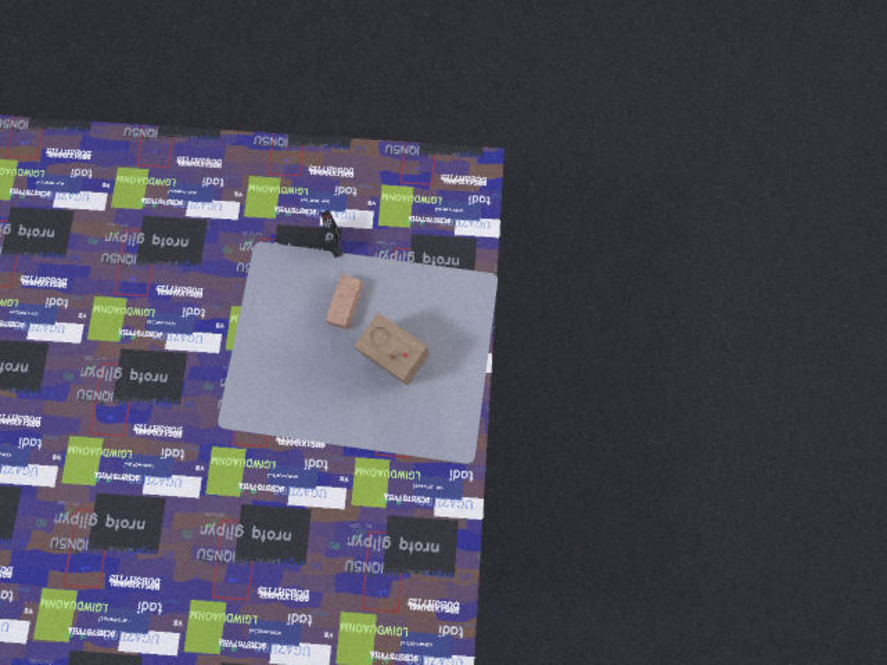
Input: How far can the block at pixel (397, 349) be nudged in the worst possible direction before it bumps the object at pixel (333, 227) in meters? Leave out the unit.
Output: 0.107
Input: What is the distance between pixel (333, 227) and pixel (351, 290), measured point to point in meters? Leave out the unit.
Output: 0.079
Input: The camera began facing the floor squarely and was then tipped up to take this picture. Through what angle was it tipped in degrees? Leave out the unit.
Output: 10
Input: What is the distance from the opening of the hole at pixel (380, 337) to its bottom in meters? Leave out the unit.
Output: 0.003
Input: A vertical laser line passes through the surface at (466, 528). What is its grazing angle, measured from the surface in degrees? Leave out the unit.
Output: 90
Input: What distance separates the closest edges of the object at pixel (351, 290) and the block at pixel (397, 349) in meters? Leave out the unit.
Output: 0.035
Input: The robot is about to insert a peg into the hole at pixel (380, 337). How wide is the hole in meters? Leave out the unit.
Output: 0.024
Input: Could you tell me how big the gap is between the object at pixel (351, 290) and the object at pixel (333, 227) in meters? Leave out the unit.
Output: 0.030
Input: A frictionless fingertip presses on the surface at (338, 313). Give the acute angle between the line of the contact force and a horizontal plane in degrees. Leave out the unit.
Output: 90
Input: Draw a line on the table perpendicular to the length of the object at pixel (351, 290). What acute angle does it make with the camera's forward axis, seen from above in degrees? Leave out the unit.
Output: 73
